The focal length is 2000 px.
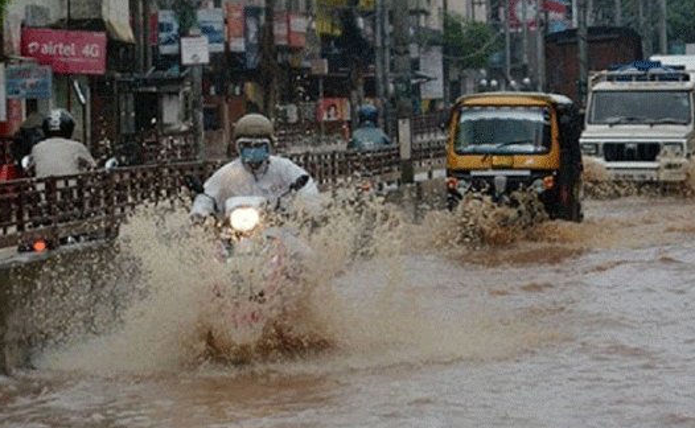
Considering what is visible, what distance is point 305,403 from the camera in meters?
12.7

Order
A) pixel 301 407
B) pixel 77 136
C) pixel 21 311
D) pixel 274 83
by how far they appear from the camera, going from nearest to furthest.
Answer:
1. pixel 301 407
2. pixel 21 311
3. pixel 77 136
4. pixel 274 83

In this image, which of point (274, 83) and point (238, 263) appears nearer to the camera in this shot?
point (238, 263)

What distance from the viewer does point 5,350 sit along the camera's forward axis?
14383 millimetres

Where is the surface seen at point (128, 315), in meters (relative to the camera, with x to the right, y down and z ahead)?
(-1.79, 0.83, 16.31)

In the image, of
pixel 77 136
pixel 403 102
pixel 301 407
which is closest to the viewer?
pixel 301 407

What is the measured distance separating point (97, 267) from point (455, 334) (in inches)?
124

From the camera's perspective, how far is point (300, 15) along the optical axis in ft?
234

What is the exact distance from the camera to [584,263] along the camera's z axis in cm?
2373

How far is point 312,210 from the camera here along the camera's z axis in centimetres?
1398

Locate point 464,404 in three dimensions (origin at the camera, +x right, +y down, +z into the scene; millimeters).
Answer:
(714, 1166, 12220)

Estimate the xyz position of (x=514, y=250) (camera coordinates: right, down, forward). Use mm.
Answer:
(2184, 475, 26131)

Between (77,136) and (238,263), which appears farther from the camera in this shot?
(77,136)

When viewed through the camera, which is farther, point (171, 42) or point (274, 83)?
point (274, 83)

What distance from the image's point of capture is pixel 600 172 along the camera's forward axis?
118ft

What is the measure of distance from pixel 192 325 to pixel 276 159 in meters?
1.35

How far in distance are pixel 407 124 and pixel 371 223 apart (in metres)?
9.20

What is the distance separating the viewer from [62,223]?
658 inches

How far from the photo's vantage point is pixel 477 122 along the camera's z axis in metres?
27.9

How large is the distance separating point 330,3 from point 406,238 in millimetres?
52127

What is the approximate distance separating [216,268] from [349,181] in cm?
1394

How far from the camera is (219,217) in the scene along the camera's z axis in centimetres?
1427

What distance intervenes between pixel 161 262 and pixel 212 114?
5111cm
